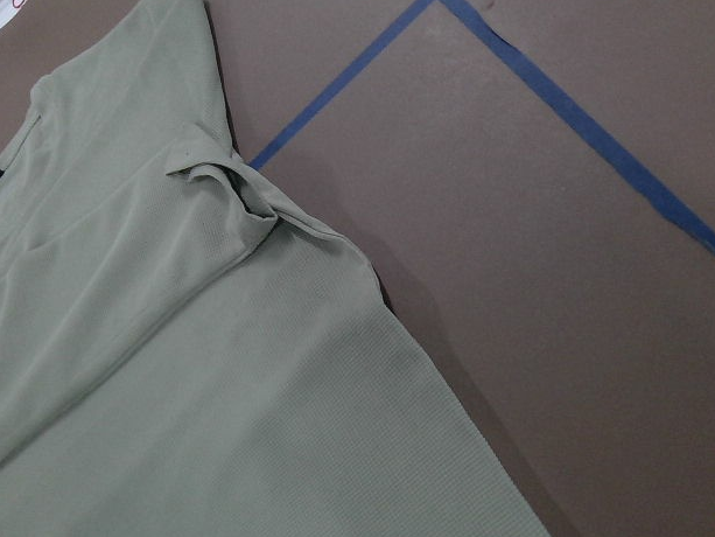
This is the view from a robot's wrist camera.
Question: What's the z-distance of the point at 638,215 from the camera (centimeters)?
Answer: 24.6 centimetres

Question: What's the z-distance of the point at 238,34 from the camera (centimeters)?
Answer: 40.4 centimetres

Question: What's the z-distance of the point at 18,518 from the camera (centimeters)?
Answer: 39.6 centimetres

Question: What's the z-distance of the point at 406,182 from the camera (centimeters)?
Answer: 30.7 centimetres

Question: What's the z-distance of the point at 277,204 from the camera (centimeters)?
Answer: 32.9 centimetres

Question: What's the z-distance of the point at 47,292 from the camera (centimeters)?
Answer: 43.7 centimetres

